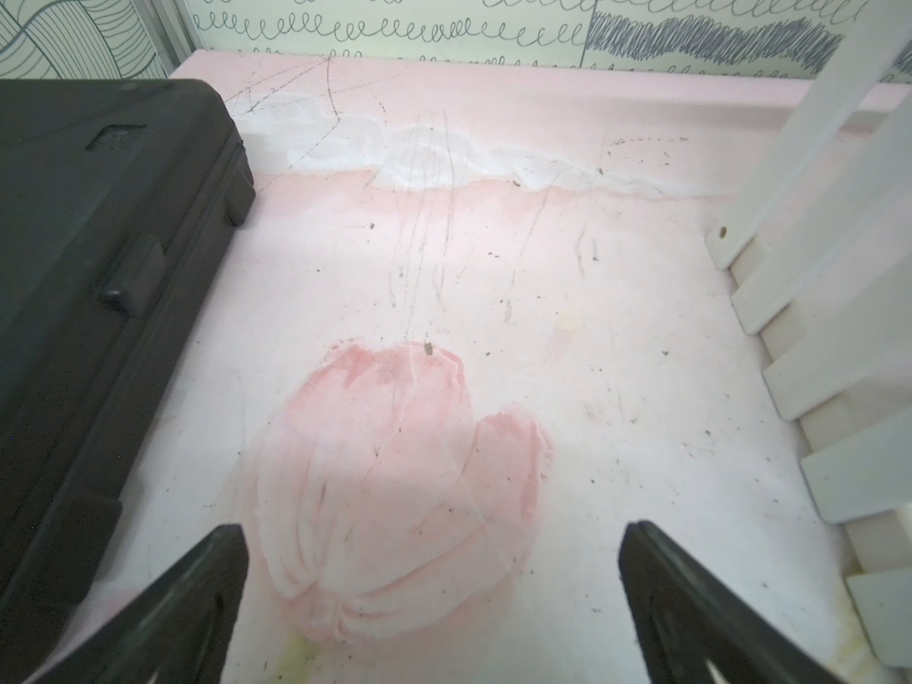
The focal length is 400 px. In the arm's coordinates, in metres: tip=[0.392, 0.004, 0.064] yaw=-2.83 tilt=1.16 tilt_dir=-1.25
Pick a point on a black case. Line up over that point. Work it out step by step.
Black case: pixel (29, 283)
Spot straight below the gripper: (438, 582)
Offset right in the picture ≈ -0.124 m
Offset up in the picture ≈ 0.065 m
Picture right, in the arm's axes = (cos(yaw), sin(yaw)) = (cos(-2.83), sin(-2.83)) = (-0.952, -0.307)
Picture up, in the arm's axes = (-sin(yaw), cos(yaw)) = (0.307, -0.952)
Move = offset right · picture right + offset up · picture up = -0.124 · (-0.952, -0.307) + 0.065 · (0.307, -0.952) = (0.138, -0.024) m
New position = tip + move = (0.392, 0.004) + (0.138, -0.024) = (0.530, -0.020) m
Distance to move = √(0.138² + (-0.024)²) = 0.140 m
Lined up before the move (within 0.02 m)? 0.140 ≥ 0.02, so no
